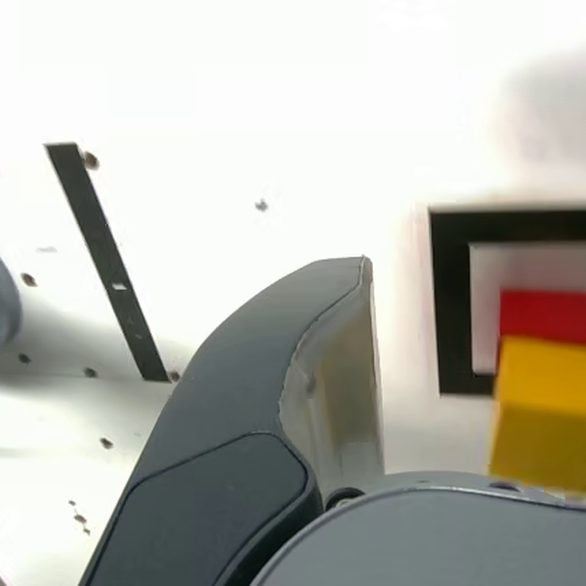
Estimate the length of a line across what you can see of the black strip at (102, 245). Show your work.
Physical size ≈ 14.7 cm
Endpoints: (60, 144), (158, 380)
Size in pixels = √((158 − 60)² + (380 − 144)²) = 256 px
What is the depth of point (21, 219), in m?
0.294
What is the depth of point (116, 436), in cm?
37.8
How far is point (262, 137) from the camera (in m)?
0.238
